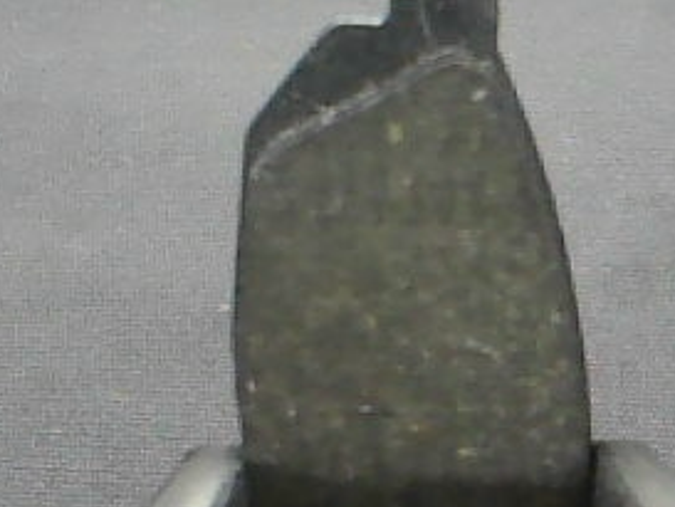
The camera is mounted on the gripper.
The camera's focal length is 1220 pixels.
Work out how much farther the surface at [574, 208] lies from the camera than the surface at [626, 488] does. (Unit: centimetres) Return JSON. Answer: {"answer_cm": 37.3}
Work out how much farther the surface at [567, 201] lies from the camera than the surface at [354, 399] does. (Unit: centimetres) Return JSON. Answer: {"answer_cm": 36.2}
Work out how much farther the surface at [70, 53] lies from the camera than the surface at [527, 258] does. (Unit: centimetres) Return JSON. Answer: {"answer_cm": 50.6}
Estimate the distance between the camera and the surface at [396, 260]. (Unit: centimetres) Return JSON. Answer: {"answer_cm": 12.0}
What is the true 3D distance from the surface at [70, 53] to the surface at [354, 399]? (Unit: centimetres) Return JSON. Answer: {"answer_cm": 53.6}
